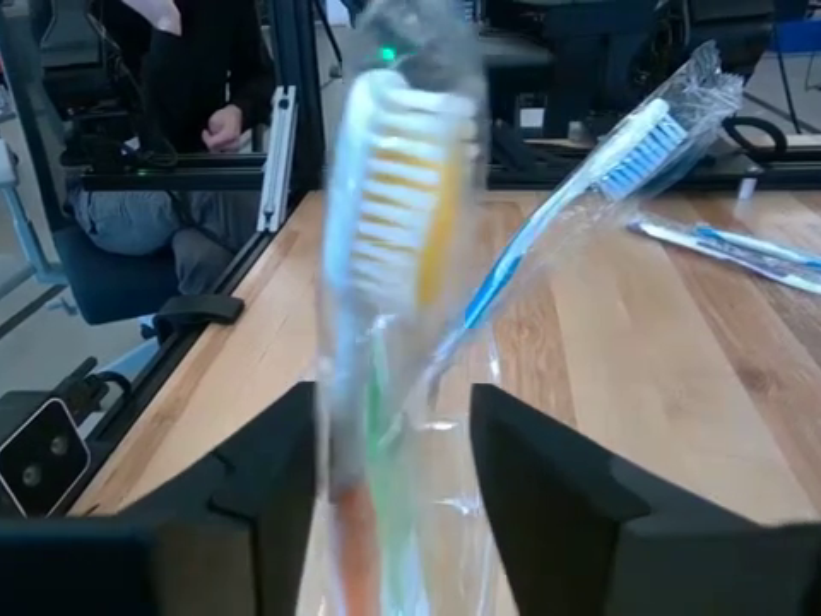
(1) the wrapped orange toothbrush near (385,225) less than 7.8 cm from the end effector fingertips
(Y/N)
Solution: Y
